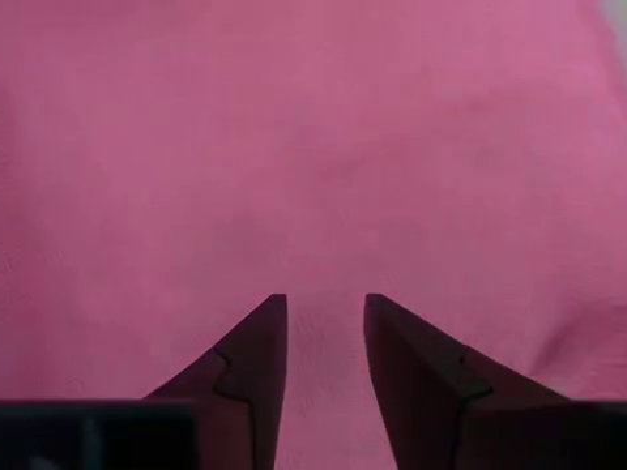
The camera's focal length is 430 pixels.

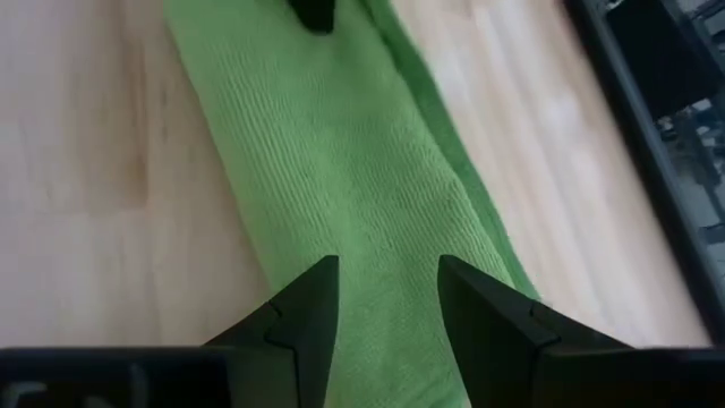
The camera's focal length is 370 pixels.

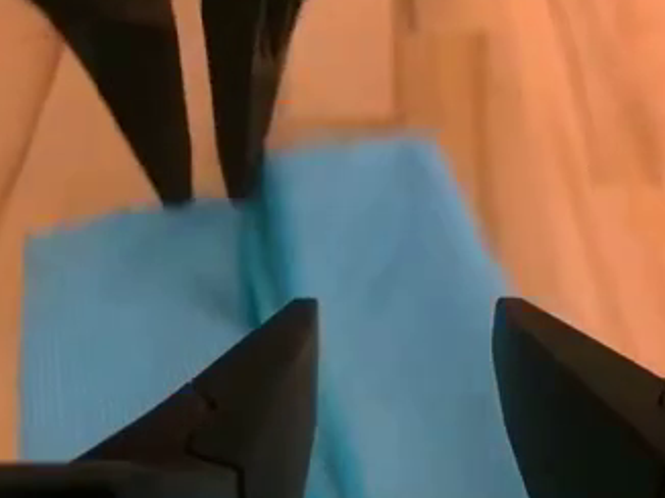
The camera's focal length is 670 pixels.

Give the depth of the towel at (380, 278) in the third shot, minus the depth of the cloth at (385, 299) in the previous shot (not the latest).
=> 7.3 centimetres.
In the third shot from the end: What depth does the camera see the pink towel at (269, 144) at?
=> 14.0 centimetres.
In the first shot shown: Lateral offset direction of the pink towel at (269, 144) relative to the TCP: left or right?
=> Left.
